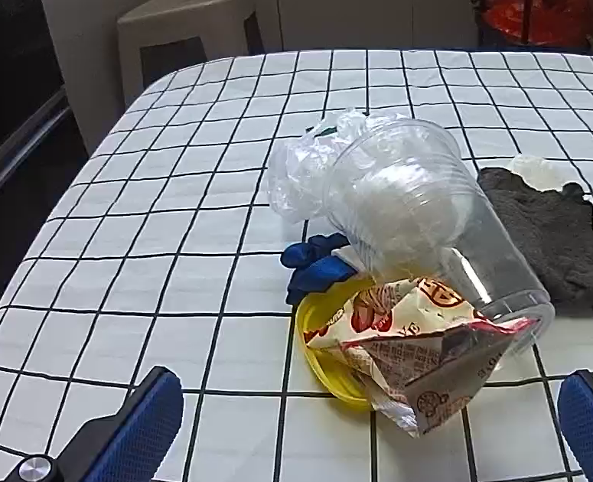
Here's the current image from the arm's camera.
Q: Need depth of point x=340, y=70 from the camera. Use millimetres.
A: 472mm.
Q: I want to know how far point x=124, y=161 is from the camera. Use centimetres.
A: 39.5cm.
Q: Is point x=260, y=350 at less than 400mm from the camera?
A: Yes.
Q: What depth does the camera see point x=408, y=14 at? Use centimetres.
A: 109.5cm.
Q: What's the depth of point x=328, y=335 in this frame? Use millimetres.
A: 191mm.
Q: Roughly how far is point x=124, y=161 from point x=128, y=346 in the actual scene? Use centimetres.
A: 21.4cm.
